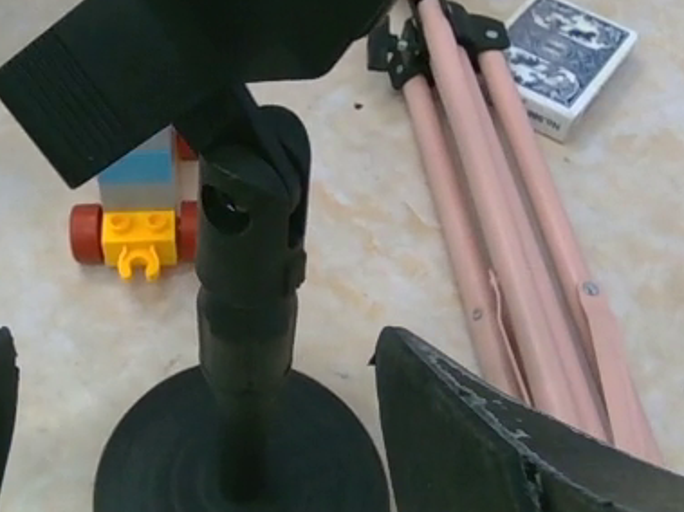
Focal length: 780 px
Pixel (506, 186) is more remote from the camera than pixel (477, 493) by 26 centimeters.
The camera is separated from pixel (482, 294) by 35 centimeters.
As far as I can tell, pixel (425, 60) is 42 centimeters from the camera.
In terms of distance to the camera, between pixel (219, 197) and pixel (591, 233) the larger belongs to pixel (591, 233).
From the viewpoint of this photo, pixel (56, 2) is 46 centimeters away.
The Euclidean distance from pixel (219, 197) to pixel (425, 60) measures 29 centimeters.
